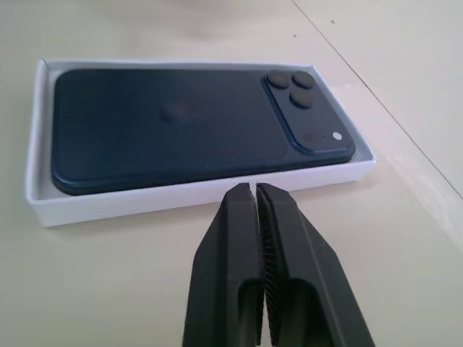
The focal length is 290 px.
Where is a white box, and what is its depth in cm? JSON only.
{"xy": [55, 207], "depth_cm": 11.4}
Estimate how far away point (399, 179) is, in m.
0.193
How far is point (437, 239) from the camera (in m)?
0.169
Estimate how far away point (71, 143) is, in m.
0.127
